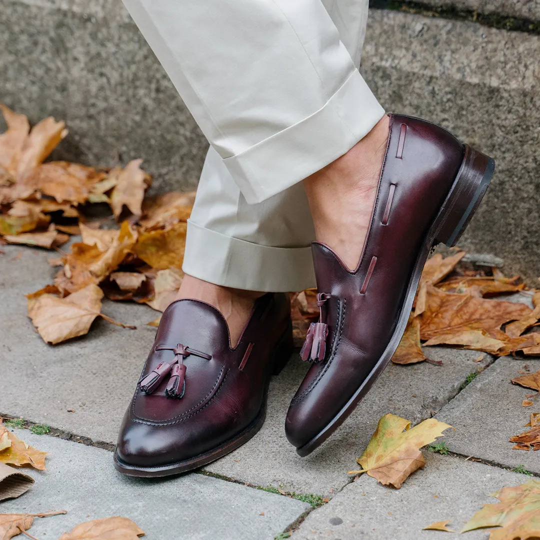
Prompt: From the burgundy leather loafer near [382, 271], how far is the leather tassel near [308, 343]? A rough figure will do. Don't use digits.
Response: Eight centimetres

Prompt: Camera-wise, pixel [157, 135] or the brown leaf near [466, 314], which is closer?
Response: The brown leaf near [466, 314]

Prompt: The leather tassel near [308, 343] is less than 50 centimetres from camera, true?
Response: No

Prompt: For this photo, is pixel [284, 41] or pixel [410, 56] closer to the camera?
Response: Pixel [284, 41]

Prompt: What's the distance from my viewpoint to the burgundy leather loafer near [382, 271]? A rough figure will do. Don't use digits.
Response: Eighty-six centimetres

